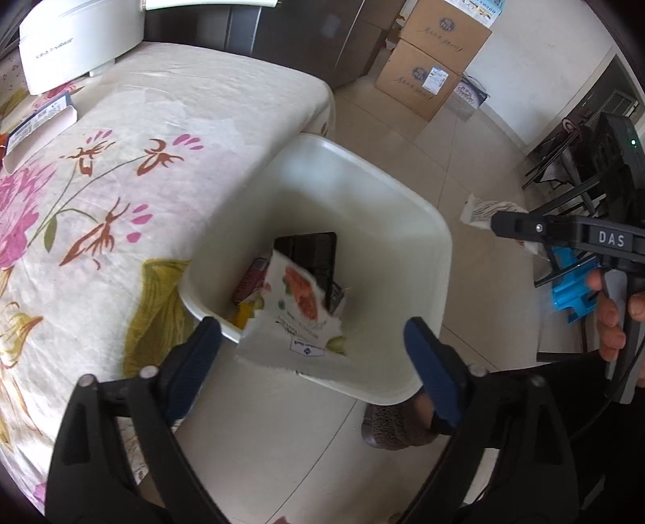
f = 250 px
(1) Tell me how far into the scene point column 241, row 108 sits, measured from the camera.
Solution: Roughly 175 mm from the viewpoint.
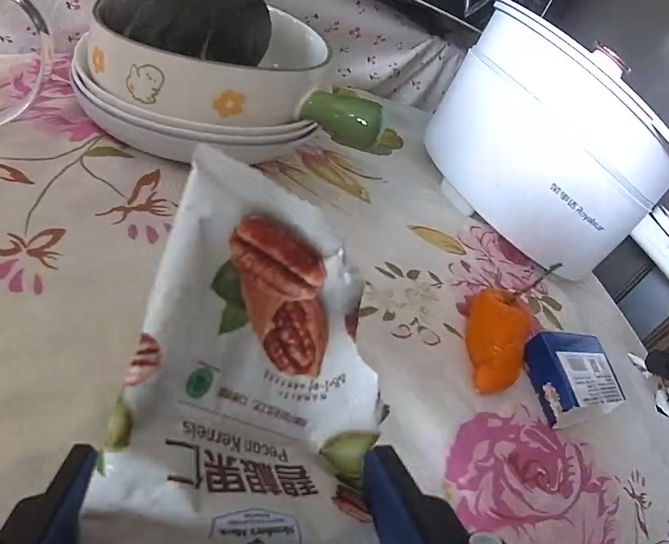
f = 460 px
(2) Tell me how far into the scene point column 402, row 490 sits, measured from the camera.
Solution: Roughly 91 mm from the viewpoint.
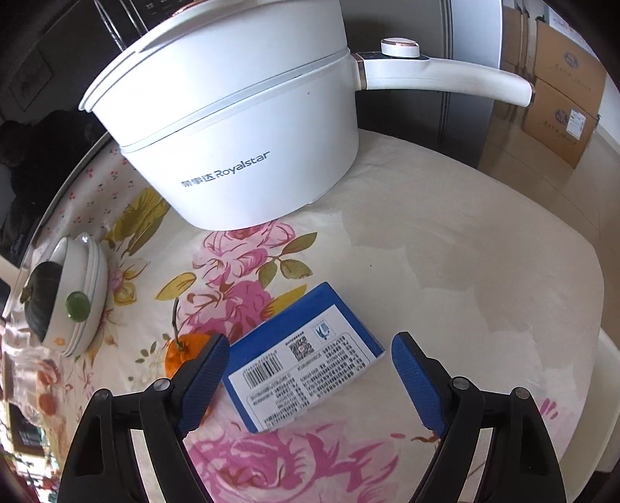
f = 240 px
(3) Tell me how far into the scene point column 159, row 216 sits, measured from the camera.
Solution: Roughly 255 mm from the viewpoint.
